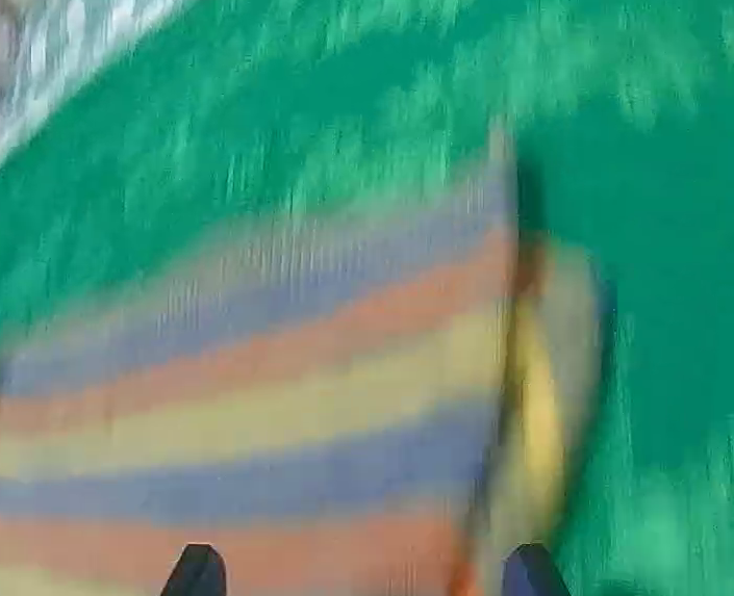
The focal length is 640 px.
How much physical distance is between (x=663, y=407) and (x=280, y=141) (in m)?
0.248

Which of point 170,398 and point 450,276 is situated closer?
point 450,276

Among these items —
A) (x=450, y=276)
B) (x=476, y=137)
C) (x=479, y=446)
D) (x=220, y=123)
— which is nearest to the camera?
(x=479, y=446)

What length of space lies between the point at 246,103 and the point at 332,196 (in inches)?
6.42

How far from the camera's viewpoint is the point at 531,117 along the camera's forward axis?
0.225 metres

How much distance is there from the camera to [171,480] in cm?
22.1

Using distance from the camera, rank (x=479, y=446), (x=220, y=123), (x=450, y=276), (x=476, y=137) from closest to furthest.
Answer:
(x=479, y=446)
(x=450, y=276)
(x=476, y=137)
(x=220, y=123)

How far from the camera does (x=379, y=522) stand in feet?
0.533

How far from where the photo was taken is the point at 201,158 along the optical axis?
1.258ft

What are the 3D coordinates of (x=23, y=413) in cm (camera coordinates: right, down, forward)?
(-19.9, 6.2, 32.6)

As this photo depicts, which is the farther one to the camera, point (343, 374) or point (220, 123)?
point (220, 123)

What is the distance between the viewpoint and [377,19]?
35.9 centimetres

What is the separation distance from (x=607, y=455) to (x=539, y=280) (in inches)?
2.11

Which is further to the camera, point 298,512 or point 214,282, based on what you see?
point 214,282

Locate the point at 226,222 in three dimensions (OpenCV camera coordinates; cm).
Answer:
(-6.9, -3.8, 30.9)

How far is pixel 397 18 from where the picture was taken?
1.127 feet

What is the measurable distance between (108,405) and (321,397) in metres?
0.129

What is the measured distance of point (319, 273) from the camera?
0.234 meters

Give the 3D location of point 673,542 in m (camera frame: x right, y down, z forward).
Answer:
(0.068, 0.051, 0.120)

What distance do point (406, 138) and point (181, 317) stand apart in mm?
123

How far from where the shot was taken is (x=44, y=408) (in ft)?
1.032

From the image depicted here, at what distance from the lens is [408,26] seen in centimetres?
32.8

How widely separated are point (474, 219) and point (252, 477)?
110 mm
